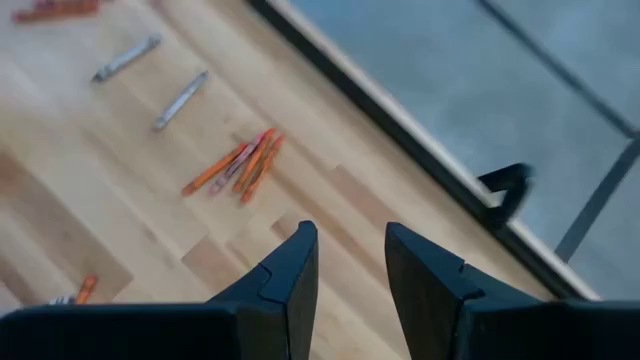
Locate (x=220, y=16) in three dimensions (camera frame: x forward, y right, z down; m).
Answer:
(0.419, -0.137, -0.213)

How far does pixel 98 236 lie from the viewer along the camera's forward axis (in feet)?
1.13

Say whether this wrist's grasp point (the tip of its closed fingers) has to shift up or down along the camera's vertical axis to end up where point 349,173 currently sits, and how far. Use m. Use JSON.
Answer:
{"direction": "up", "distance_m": 0.027}

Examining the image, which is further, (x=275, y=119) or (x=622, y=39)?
(x=622, y=39)

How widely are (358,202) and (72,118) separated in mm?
343

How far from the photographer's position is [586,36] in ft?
5.51

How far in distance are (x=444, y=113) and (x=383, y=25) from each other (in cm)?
50.1

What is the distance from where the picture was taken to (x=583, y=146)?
152.7 centimetres

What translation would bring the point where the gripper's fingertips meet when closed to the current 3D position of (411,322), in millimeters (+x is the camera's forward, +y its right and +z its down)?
(-27, 11, 18)

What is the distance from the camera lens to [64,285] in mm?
328

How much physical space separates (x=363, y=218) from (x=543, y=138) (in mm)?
1495

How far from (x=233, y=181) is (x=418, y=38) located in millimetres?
1430

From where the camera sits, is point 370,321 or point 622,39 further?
point 622,39

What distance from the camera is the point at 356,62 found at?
1.44m

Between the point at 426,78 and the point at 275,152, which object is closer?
the point at 275,152

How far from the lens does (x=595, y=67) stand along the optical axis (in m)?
1.64

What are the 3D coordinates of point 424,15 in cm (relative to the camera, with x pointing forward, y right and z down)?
(155.3, 47.5, -79.4)

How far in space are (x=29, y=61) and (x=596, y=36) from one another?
7.512 ft

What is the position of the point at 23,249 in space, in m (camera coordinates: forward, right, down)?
(0.330, -0.311, 0.071)

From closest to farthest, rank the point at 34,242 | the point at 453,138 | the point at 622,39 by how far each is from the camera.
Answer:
the point at 34,242, the point at 453,138, the point at 622,39

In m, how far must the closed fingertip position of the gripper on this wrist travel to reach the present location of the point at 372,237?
0.29

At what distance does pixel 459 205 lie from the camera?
0.41 m

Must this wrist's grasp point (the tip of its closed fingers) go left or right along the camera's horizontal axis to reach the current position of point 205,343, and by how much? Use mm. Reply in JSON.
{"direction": "left", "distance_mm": 24}

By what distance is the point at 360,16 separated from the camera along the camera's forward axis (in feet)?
4.92

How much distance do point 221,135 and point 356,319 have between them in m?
0.27

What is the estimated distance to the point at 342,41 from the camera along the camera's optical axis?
57.26 inches

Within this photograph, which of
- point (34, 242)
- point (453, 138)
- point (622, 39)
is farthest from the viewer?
point (622, 39)
